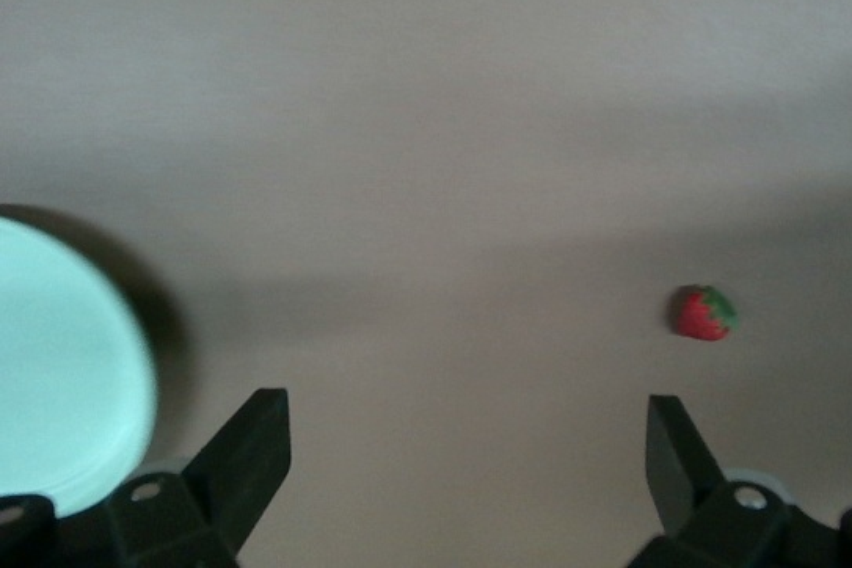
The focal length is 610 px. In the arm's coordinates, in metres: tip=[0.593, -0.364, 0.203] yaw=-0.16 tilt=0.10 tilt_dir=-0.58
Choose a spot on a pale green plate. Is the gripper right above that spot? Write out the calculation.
Pale green plate: pixel (63, 382)
Going straight down, the gripper lands at: (457, 258)
Error right in the image: about -0.231 m
Error up in the image: about -0.064 m
Image right, in the arm's axes = (cos(yaw), sin(yaw)) = (cos(-0.16), sin(-0.16)) = (0.987, -0.159)
Image up, in the arm's axes = (-sin(yaw), cos(yaw)) = (0.159, 0.987)
Move = error right * image right + error up * image up = -0.231 * (0.987, -0.159) + (-0.064) * (0.159, 0.987) = (-0.238, -0.026) m
New position = tip + move = (0.593, -0.364) + (-0.238, -0.026) = (0.355, -0.390) m
Distance to move = sqrt((-0.238)^2 + (-0.026)^2) = 0.239 m
Lined up (within 0.02 m)? 0.239 >= 0.02, so no
